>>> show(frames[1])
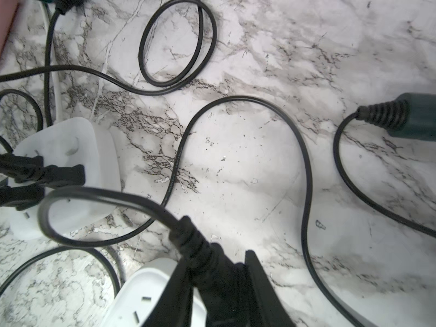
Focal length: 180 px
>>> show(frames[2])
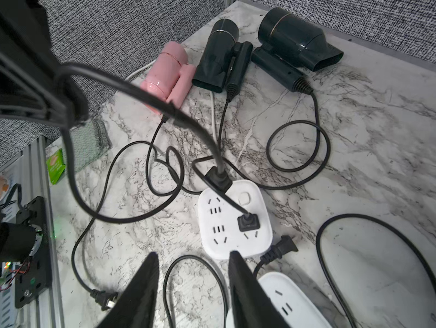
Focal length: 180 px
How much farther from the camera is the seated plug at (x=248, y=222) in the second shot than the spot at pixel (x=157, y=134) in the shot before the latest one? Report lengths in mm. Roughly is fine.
54
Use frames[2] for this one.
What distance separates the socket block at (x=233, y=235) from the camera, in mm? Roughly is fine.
259
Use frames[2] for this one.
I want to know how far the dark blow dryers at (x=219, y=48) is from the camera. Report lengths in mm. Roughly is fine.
390
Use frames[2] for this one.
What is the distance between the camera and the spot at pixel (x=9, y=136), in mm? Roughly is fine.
448
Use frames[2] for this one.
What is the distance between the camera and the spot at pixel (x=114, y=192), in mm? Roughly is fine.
359
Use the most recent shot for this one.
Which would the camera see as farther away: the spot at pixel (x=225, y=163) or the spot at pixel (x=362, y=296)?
spot at pixel (x=225, y=163)
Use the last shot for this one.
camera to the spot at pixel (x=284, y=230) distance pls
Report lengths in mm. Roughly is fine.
280
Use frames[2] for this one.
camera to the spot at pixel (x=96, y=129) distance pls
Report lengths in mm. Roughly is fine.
433
